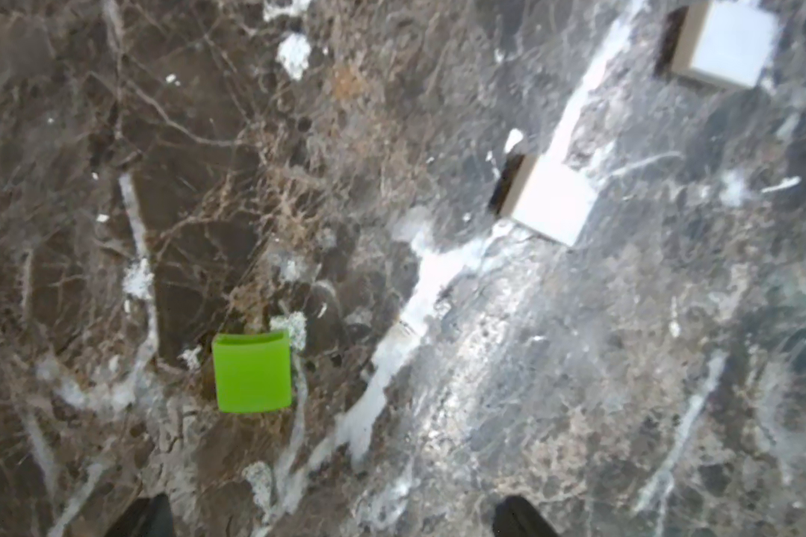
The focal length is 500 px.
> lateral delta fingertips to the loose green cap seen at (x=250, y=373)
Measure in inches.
0.7 in to the left
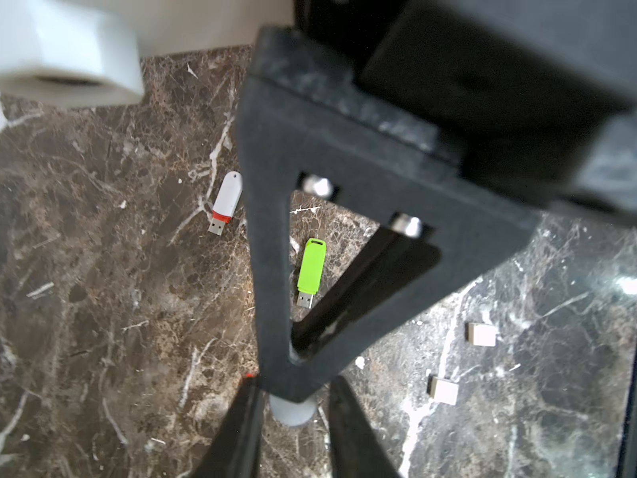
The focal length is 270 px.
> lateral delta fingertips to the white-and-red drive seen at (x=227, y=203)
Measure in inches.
2.3 in to the left
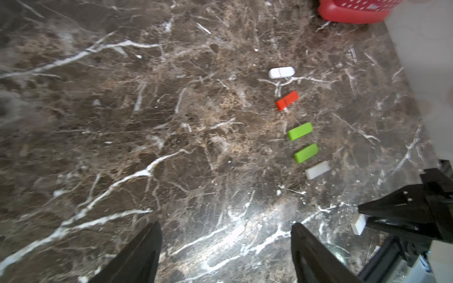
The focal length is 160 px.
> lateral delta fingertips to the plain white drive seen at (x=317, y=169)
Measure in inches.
7.2 in to the right
